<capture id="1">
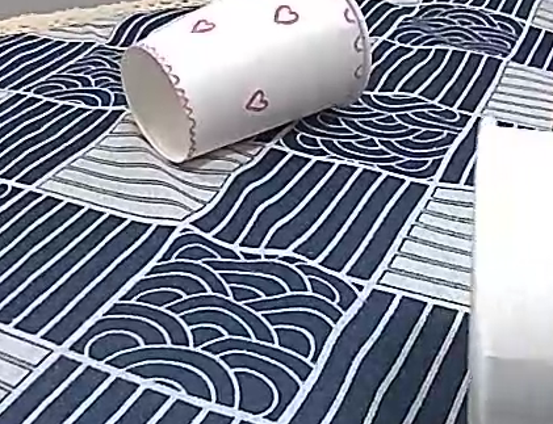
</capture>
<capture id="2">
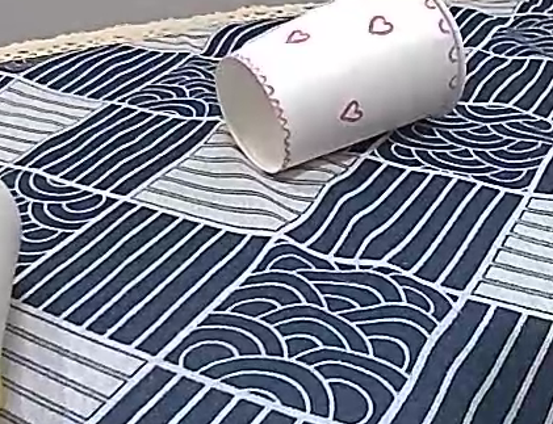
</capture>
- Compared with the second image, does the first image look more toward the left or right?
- right
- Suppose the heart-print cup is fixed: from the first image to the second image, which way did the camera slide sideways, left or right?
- left
